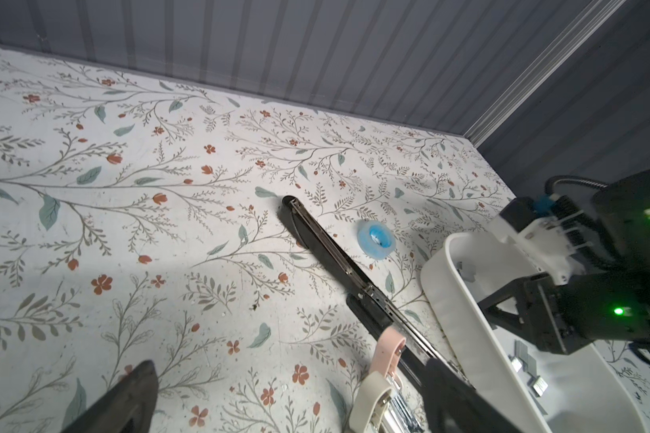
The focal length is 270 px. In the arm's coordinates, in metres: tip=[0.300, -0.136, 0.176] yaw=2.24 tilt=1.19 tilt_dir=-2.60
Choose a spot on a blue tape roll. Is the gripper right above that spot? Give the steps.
Blue tape roll: at (376, 240)
Where the gripper would land: (222, 426)
Error right in the picture ≈ 0.192 m
Error up in the picture ≈ 0.210 m
Picture right, in the arm's axes = (cos(yaw), sin(yaw)) = (cos(2.24), sin(2.24)) = (-0.620, 0.784)
Picture up, in the arm's axes = (-sin(yaw), cos(yaw)) = (-0.784, -0.620)
Move = error right × picture right + error up × picture up = 0.192 × (-0.620, 0.784) + 0.210 × (-0.784, -0.620) = (-0.284, 0.020) m
New position = tip + move = (0.300, -0.136) + (-0.284, 0.020) = (0.016, -0.116) m
Length of the move = √((-0.284)² + 0.020²) = 0.285 m
Lined up (within 0.02 m)? 0.285 ≥ 0.02, so no
